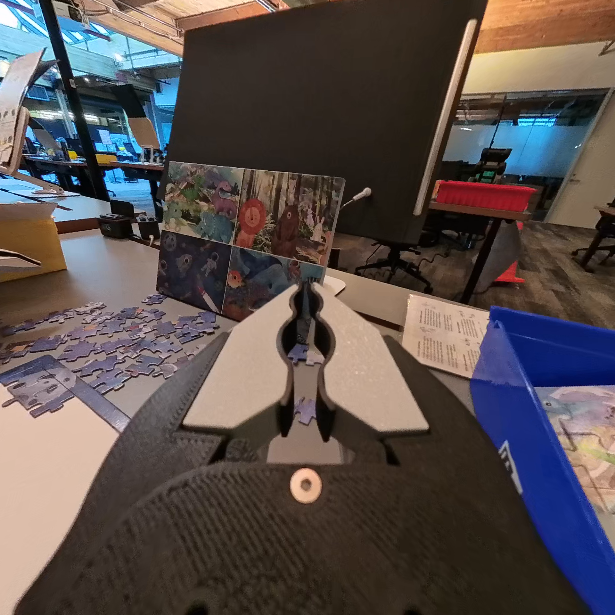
From where the picture was taken, the surface at column 78, row 391 is about 10.6 in away.
In this image, the depth of the surface at column 39, row 22 is roughly 164.0 in.
The surface at column 273, row 137 is at a depth of 15.1 in.
From the surface at column 78, row 391 to the surface at column 254, row 248 it is 10.2 in.
Measured in 3D, the distance from the surface at column 273, row 137 to the surface at column 236, row 72 is 5.2 in.
From the look of it, the surface at column 601, row 382 is 10.4 in from the camera.
Between the surface at column 566, row 496 and the surface at column 254, row 248, the one that comes first in depth is the surface at column 566, row 496.
The range from the camera to the surface at column 236, row 72 is 15.9 in.
